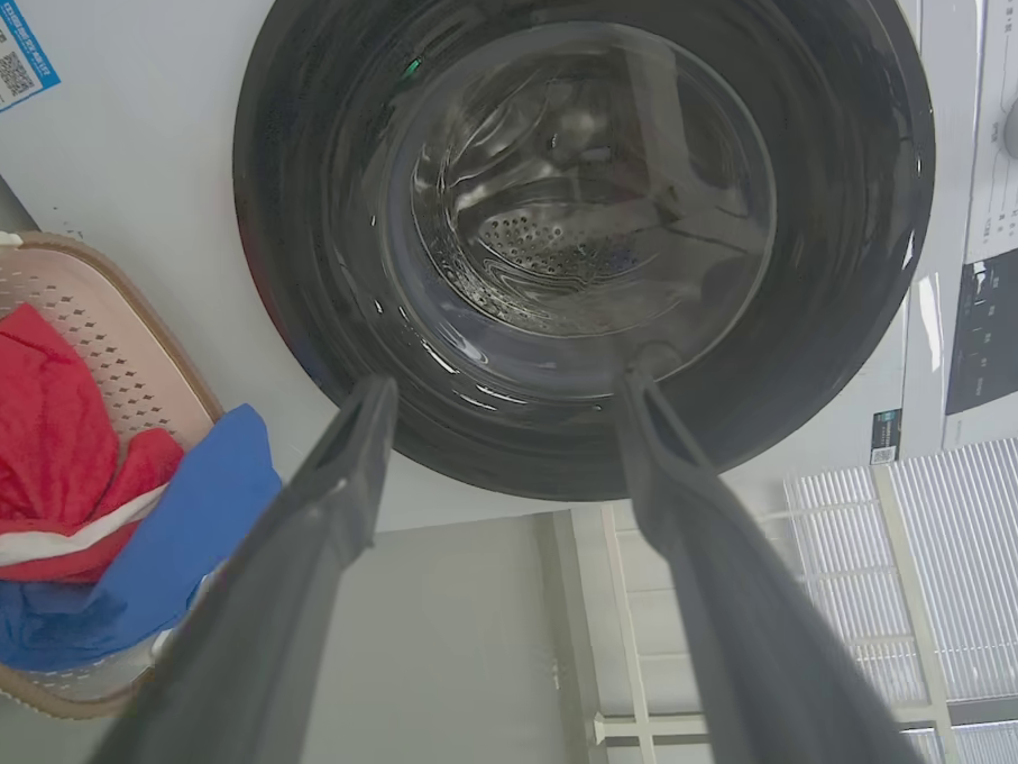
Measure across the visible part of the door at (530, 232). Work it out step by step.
Physical span ≈ 49.1 cm
Edges: (241, 232), (925, 232)
Span in the image = 925 - 241 = 684 px
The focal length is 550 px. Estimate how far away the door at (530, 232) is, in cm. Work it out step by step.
Depth = focal length · physical span / span in the image = 550 · 49.1 / 684 = 39.5 cm
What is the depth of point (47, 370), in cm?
40.8
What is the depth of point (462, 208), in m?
0.469
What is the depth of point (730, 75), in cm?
35.4
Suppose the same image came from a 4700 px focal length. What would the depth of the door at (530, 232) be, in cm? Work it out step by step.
Depth = focal length · physical span / span in the image = 4700 · 49.1 / 684 = 337.4 cm
